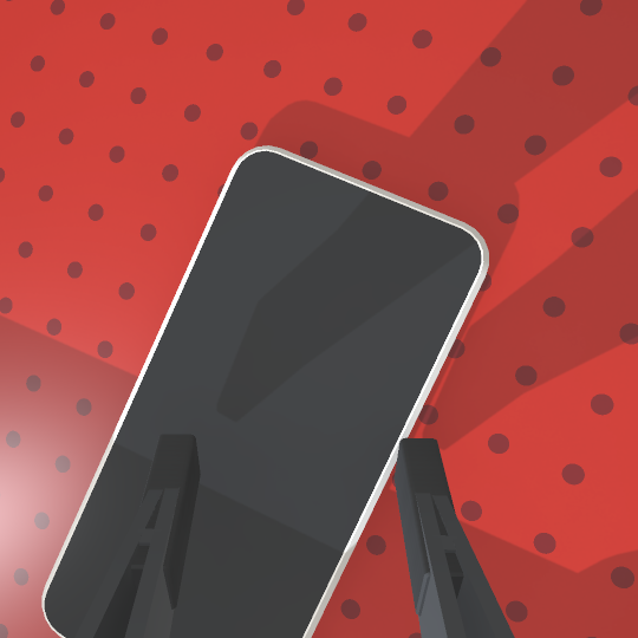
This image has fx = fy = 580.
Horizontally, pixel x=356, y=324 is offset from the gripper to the right.
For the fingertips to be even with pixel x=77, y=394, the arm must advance 1 inch.
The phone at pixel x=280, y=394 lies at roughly 6 inches from the camera.
